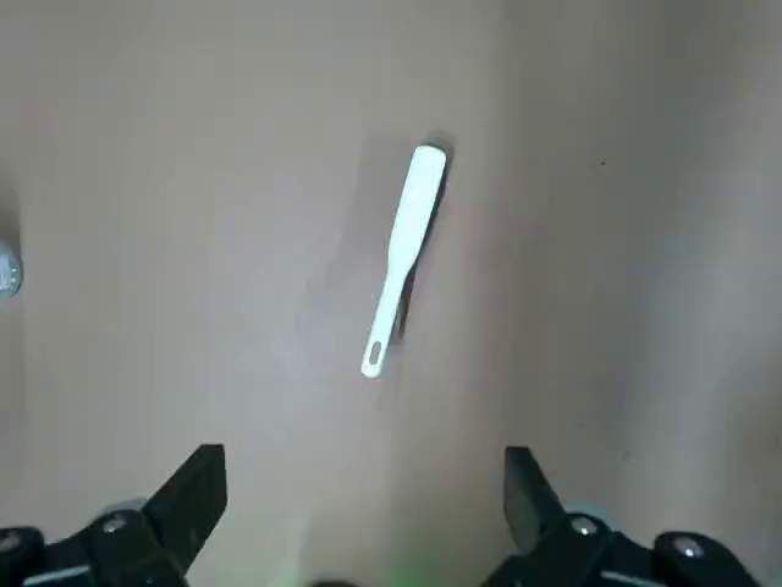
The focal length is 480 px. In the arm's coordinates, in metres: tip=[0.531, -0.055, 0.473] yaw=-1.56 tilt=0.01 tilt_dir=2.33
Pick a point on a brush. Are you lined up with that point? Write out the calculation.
Brush: at (401, 259)
Going straight down, the gripper lands at: (395, 295)
Error right in the image ≈ 0.007 m
Error up in the image ≈ 0.042 m
Image right, in the arm's axes = (cos(yaw), sin(yaw)) = (cos(-1.56), sin(-1.56)) = (0.011, -1.000)
Image up, in the arm's axes = (-sin(yaw), cos(yaw)) = (1.000, 0.011)
Move = error right * image right + error up * image up = 0.007 * (0.011, -1.000) + 0.042 * (1.000, 0.011) = (0.042, -0.007) m
Target = tip + move = (0.531, -0.055) + (0.042, -0.007) = (0.573, -0.062) m
Length of the move = sqrt(0.042^2 + (-0.007)^2) = 0.043 m
Lined up (within 0.02 m)? 0.043 >= 0.02, so no
